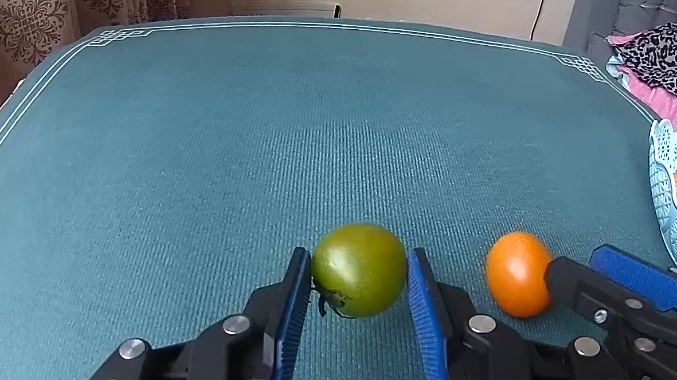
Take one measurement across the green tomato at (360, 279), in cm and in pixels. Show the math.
Real size ≈ 3.4 cm
Opposite edges: (353, 223), (365, 317)
Apparent size = √((365 - 353)² + (317 - 223)²) = 95 px
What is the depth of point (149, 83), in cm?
26.8
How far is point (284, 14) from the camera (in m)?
1.287
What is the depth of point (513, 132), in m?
0.284
